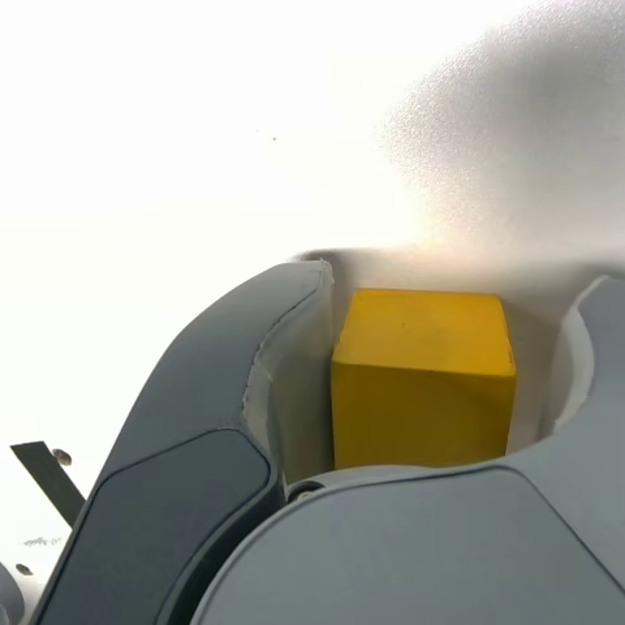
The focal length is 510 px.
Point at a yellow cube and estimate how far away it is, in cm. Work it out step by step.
Position in the image: (423, 379)
Edges: (331, 378), (516, 378)
Size in the image = 516 − 331 = 185 px
Actual size ≈ 4.0 cm
Distance = focal length × actual size / size in the image = 510 × 4.0 / 185 = 11.0 cm
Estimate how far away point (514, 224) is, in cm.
13.0
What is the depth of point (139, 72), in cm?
13.3
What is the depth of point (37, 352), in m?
0.189
